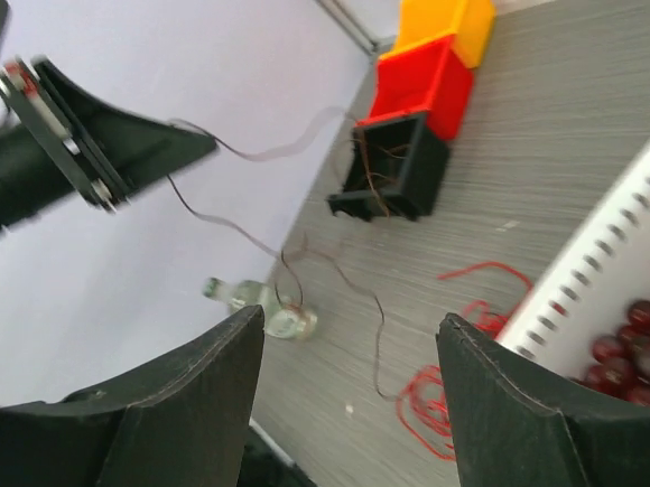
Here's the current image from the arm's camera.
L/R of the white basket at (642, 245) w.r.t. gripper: right
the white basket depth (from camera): 284 millimeters
